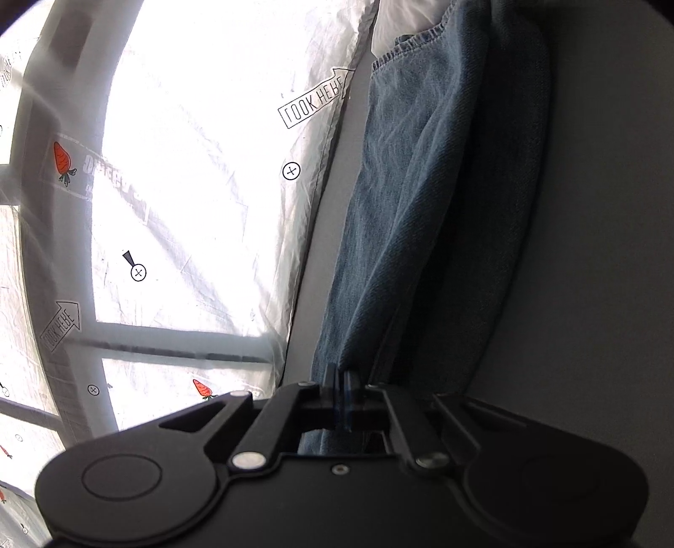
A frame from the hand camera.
For this image, determine the depth of the surface at (x=310, y=74). Measure in millimetres. Format: JSON -> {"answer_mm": 398}
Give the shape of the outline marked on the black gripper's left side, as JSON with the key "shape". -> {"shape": "circle"}
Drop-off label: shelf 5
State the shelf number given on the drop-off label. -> The drop-off label gives shelf 5.
If you measured straight from the surface at (x=308, y=257) to the surface at (x=209, y=442) with a ruler, what would you get (millimetres)? Format: JSON -> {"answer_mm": 433}
Could you figure out which of the surface at (x=209, y=442) and the spot near (x=202, y=177) is farther away? Format: JSON -> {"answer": "spot near (x=202, y=177)"}
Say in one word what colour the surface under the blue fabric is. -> Grey
How far do you reckon the surface at (x=218, y=418) is from the spot near (x=202, y=177) (millimetres)? Format: JSON -> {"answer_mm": 425}
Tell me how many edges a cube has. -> Twelve edges
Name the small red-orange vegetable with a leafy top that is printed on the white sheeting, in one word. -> Carrot
